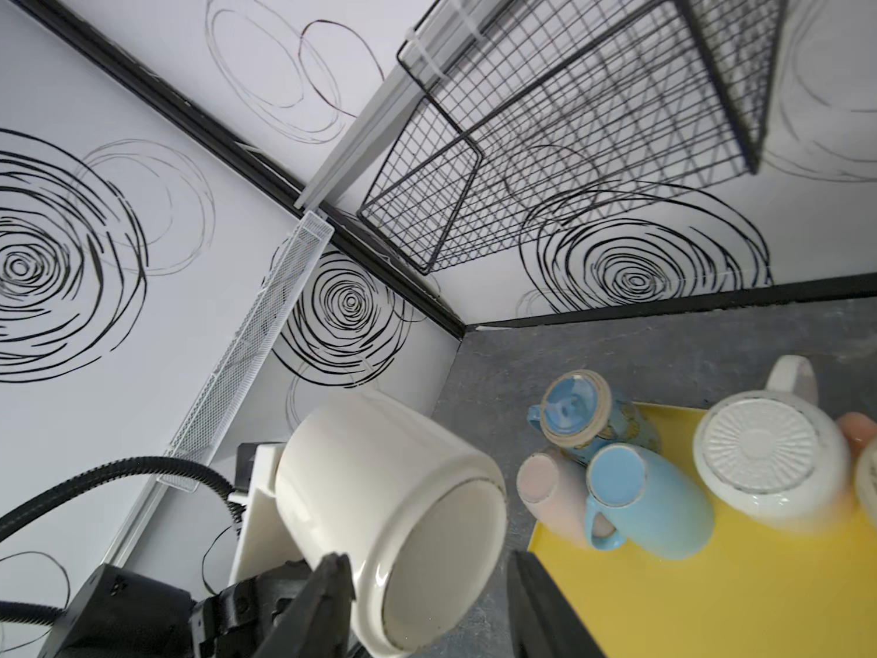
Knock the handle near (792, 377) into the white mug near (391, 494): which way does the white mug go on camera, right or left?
left
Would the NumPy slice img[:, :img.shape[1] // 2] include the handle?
no
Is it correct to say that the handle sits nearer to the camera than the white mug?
no
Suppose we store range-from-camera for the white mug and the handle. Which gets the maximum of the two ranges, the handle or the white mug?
the handle
